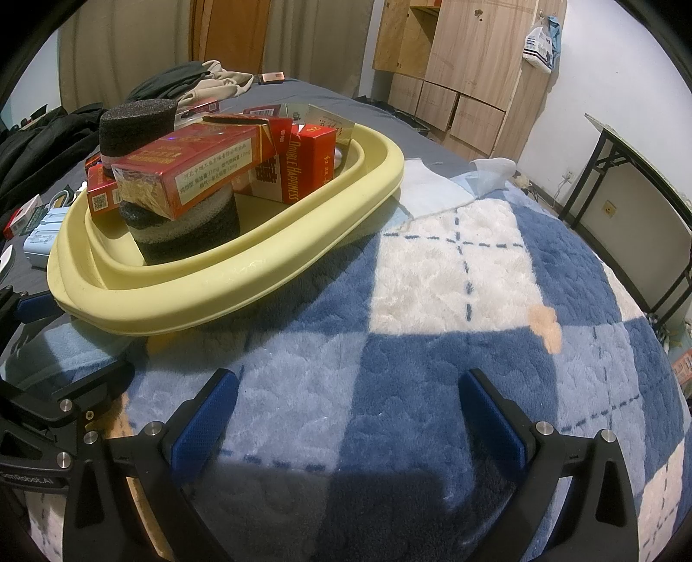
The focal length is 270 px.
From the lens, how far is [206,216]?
0.135 meters

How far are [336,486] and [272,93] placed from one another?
0.717 metres

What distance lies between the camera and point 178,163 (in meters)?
0.099

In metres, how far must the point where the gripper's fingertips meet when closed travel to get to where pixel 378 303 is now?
0.037

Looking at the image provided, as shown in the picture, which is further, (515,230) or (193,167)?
(515,230)

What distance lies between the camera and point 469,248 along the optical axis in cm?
17.4

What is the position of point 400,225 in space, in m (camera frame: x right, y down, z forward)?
(0.038, -0.047, 0.184)

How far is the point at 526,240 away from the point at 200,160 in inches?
9.40

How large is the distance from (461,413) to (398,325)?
0.181 ft

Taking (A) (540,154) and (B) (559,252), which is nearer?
(B) (559,252)

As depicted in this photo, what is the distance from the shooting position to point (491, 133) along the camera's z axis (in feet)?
4.115

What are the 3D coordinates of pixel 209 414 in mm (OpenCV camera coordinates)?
(-50, 45, 83)

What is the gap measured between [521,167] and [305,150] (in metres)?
2.020

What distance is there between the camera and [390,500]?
3.28 inches

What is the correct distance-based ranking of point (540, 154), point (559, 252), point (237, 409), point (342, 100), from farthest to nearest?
point (540, 154)
point (342, 100)
point (559, 252)
point (237, 409)

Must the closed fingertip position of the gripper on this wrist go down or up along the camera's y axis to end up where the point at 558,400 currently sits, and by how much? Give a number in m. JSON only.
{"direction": "down", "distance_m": 0.025}

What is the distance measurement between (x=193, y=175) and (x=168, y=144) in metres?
0.043

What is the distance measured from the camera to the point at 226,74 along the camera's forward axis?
0.471 metres

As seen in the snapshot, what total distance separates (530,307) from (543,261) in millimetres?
59

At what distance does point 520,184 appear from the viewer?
1395 mm

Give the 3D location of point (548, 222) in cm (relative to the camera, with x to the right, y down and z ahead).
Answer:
(20.8, -7.1, 21.4)

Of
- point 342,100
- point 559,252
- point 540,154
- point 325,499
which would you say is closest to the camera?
point 325,499

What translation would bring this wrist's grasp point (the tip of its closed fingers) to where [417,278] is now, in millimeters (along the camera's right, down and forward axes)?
(41, -44, 26)

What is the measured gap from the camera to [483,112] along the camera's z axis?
1218 mm

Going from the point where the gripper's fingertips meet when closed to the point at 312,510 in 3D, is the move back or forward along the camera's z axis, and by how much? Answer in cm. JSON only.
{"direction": "back", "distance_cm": 5.0}

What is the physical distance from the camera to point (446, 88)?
1.314 metres

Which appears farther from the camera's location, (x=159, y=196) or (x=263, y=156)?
(x=263, y=156)
